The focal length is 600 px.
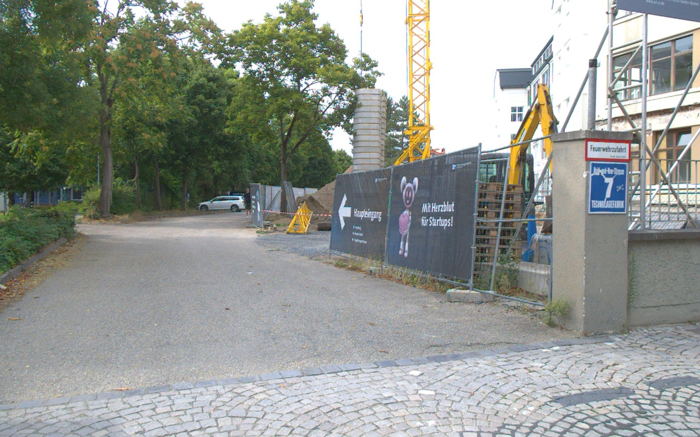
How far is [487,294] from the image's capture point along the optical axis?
787 cm

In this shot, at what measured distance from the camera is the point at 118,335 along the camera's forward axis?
6.45m

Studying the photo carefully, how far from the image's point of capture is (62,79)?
15422 millimetres

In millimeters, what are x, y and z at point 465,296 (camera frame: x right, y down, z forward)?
(1526, 982, 7862)

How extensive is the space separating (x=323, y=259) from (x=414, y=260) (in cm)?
494

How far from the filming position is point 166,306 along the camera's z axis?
8032 mm

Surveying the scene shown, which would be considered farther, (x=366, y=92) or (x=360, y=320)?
(x=366, y=92)

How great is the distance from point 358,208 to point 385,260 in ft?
8.02

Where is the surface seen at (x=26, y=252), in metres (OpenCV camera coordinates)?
(-5.71, 0.58, 10.62)

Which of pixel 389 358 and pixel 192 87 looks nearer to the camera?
pixel 389 358

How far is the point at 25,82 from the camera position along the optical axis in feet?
41.2

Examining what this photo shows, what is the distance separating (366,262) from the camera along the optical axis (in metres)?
12.2

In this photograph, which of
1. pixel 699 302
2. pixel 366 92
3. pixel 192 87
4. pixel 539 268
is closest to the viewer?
pixel 699 302

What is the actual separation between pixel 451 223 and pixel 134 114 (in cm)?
2440

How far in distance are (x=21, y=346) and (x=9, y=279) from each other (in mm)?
4049

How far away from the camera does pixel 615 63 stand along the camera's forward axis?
7.49 m

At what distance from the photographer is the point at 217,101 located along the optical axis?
41.6m

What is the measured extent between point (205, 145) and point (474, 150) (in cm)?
3595

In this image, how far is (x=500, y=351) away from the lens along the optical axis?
5.69 m

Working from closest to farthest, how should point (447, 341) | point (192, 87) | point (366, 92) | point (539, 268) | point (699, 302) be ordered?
point (447, 341) → point (699, 302) → point (539, 268) → point (366, 92) → point (192, 87)

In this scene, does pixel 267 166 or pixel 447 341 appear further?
pixel 267 166

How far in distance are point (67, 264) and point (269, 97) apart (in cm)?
2061

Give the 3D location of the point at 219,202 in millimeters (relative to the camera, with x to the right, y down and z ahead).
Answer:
(-11918, -1342, 54764)
